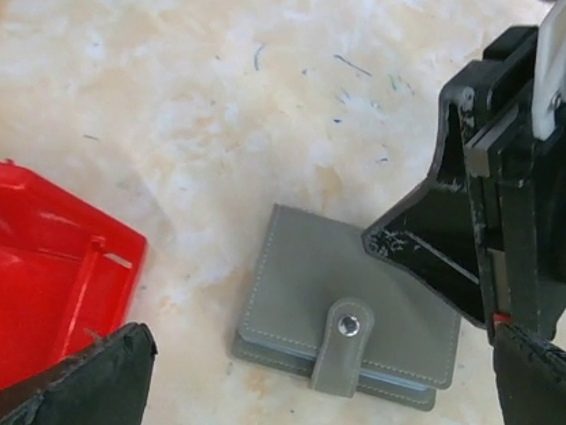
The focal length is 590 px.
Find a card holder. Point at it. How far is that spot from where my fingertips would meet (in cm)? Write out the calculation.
Where the fingertips would meet: pixel (321, 339), depth ≈ 14.9 cm
Card holder: pixel (346, 324), depth ≈ 26.8 cm
Ahead = object depth - fingertip depth = 26.8 - 14.9 = 11.9 cm
Right of the fingertips ≈ 1.1 cm
Down from the fingertips ≈ 0.9 cm
Total distance = sqrt(ahead^2 + right^2 + down^2) = sqrt(11.9^2 + 1.1^2 + 0.9^2) = 12.0 cm
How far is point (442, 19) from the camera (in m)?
0.365
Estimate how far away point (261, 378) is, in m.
0.284
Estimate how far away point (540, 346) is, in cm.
12.4
